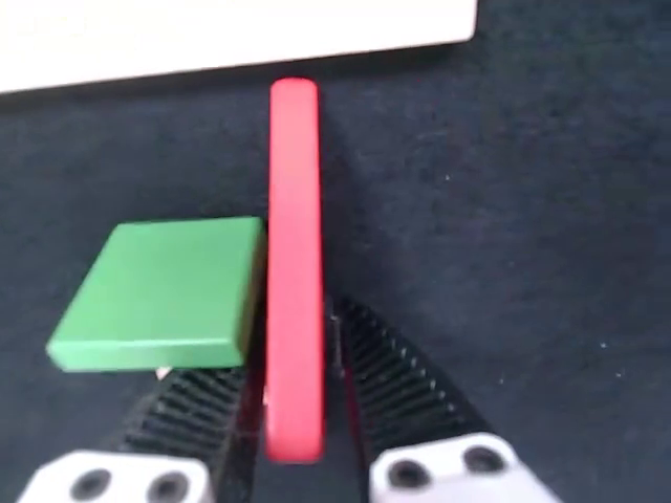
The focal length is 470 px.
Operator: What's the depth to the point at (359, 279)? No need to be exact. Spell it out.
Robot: twelve centimetres
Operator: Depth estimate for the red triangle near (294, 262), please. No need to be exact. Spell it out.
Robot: nine centimetres
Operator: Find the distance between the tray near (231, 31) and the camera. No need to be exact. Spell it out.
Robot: nine centimetres
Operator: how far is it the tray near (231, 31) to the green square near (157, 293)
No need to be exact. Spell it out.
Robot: five centimetres
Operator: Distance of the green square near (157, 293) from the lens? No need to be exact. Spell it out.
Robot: nine centimetres
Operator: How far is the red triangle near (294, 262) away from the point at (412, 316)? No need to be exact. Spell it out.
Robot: four centimetres
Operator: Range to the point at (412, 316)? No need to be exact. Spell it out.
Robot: twelve centimetres
